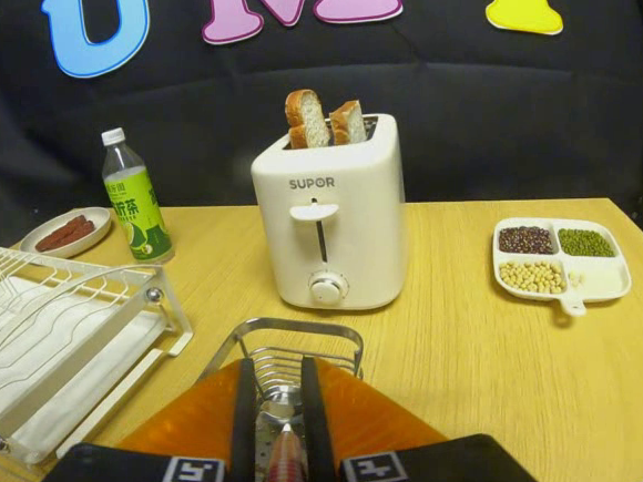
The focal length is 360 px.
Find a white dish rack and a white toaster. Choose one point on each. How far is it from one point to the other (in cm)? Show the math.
White dish rack: at (26, 336), depth: about 33.5 cm
White toaster: at (330, 186), depth: about 26.0 cm
Gap in the image plane: about 38.9 cm
Depth gap = 33.5 - 26.0 = 7.5 cm
Distance = sqrt(gap in the image plane^2 + depth gap^2) = sqrt(38.9^2 + 7.5^2) = 39.6 cm
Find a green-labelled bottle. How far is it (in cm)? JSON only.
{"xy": [123, 170], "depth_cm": 41.8}
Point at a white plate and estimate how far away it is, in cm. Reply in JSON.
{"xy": [26, 244], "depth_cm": 59.3}
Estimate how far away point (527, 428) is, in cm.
15.6
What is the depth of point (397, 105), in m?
0.54
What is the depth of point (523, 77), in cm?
45.6
